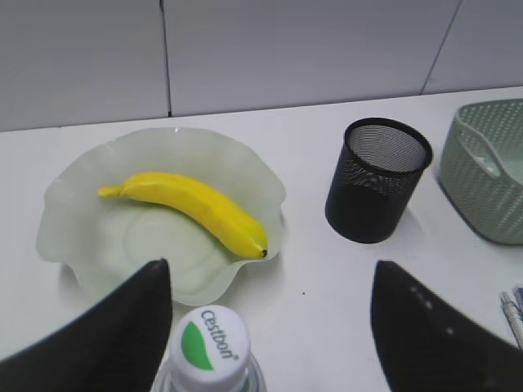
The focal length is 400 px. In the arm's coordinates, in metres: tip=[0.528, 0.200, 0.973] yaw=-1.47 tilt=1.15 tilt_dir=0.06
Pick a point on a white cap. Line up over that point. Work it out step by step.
White cap: at (210, 346)
Spot straight below the gripper: (256, 356)
Error right in the image ≈ -0.017 m
Error up in the image ≈ 0.003 m
Image right, in the arm's axes = (cos(yaw), sin(yaw)) = (cos(-1.47), sin(-1.47)) = (0.101, -0.995)
Image up, in the arm's axes = (-sin(yaw), cos(yaw)) = (0.995, 0.101)
Move = error right × image right + error up × image up = -0.017 × (0.101, -0.995) + 0.003 × (0.995, 0.101) = (0.001, 0.017) m
Goal = tip + move = (0.528, 0.200) + (0.001, 0.017) = (0.529, 0.217) m
Length of the move = √(0.001² + 0.017²) = 0.017 m
Already lined up (within 0.02 m)? 0.017 < 0.02, so yes
